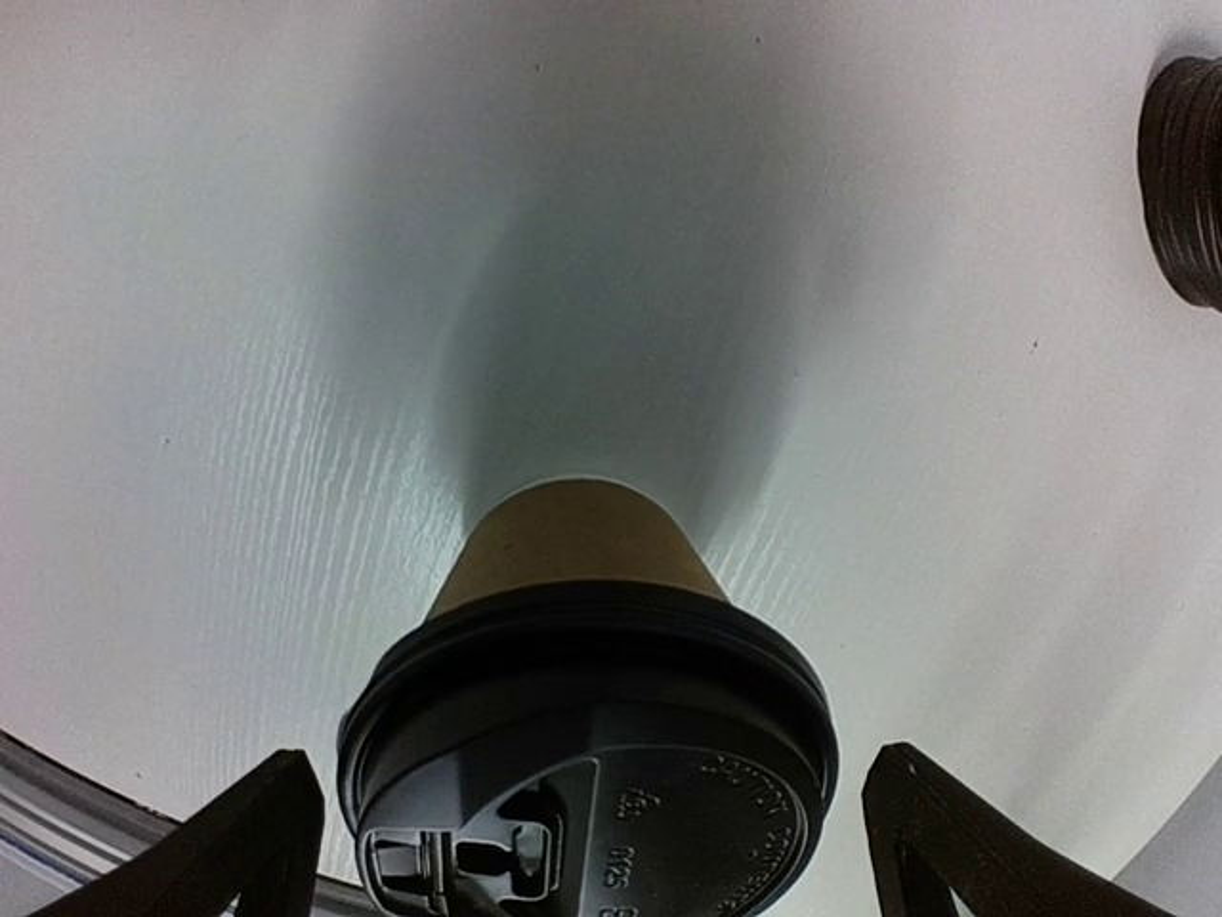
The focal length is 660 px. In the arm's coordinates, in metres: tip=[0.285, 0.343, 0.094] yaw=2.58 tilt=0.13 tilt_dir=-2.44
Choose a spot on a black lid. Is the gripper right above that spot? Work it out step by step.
Black lid: pixel (608, 749)
Going straight down, the gripper lands at: (593, 795)
Offset right in the picture: about 0.002 m
Offset up in the picture: about 0.017 m
Picture right, in the arm's axes = (cos(yaw), sin(yaw)) = (cos(2.58), sin(2.58)) = (-0.846, 0.533)
Picture up, in the arm's axes = (-sin(yaw), cos(yaw)) = (-0.533, -0.846)
Move = offset right * picture right + offset up * picture up = 0.002 * (-0.846, 0.533) + 0.017 * (-0.533, -0.846) = (-0.011, -0.013) m
New position = tip + move = (0.285, 0.343) + (-0.011, -0.013) = (0.274, 0.330) m
Distance to move = sqrt((-0.011)^2 + (-0.013)^2) = 0.017 m
Lined up (within 0.02 m)? 0.017 < 0.02, so yes
